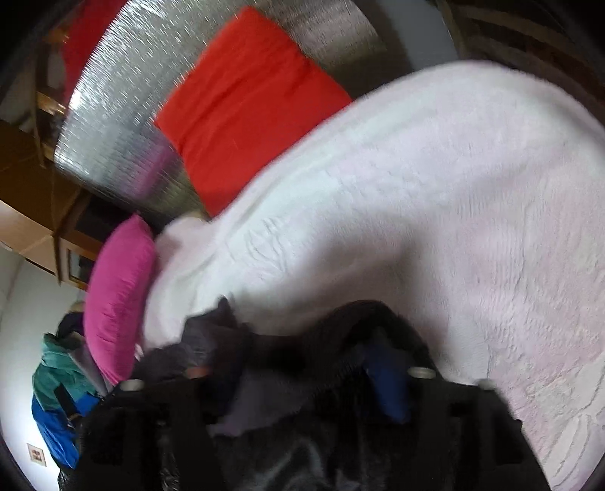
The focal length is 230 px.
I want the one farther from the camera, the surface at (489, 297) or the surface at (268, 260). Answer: surface at (268, 260)
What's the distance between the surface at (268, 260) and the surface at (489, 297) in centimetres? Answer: 21.9
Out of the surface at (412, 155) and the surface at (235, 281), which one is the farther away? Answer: surface at (235, 281)
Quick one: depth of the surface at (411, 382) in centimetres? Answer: 7.6
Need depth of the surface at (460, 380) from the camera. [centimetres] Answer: 10.5
